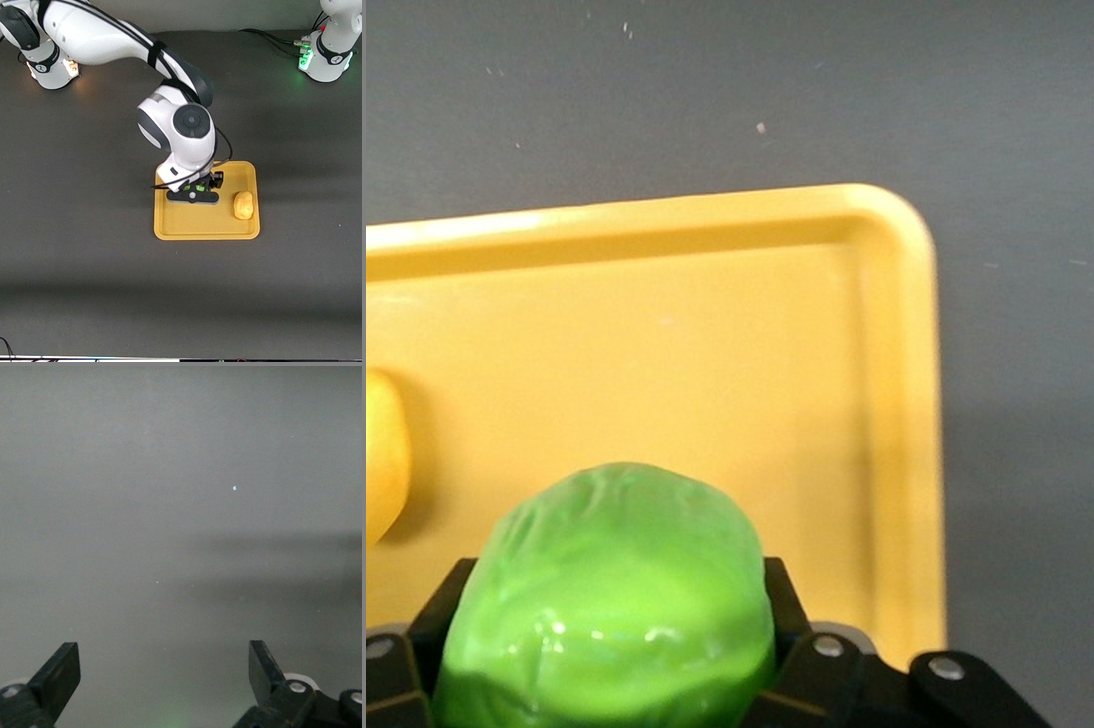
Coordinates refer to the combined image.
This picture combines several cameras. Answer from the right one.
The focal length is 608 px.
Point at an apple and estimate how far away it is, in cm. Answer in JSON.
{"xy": [609, 603], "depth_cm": 10.7}
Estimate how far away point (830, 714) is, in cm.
8.8
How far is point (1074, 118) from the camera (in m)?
0.296
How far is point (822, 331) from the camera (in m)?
0.305
